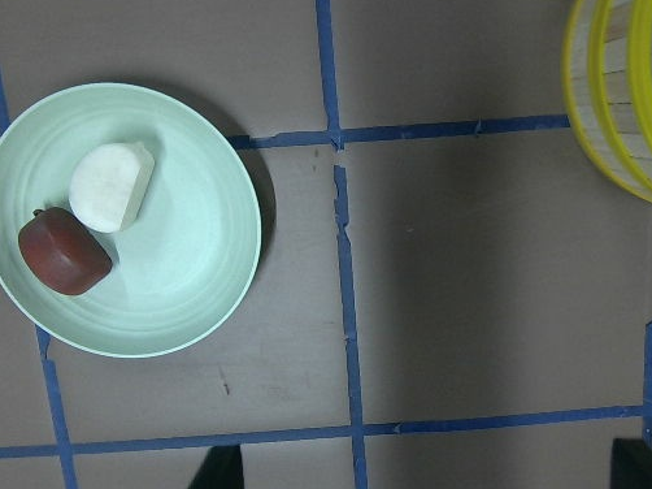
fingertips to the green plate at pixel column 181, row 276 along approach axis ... 30.4 centimetres.
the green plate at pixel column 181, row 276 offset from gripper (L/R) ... Left: 16.5 centimetres.
